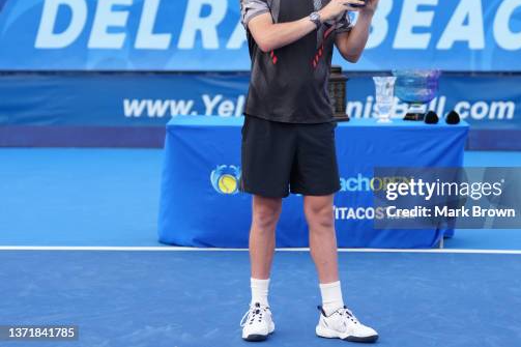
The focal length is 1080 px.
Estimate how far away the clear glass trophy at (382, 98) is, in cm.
808.6
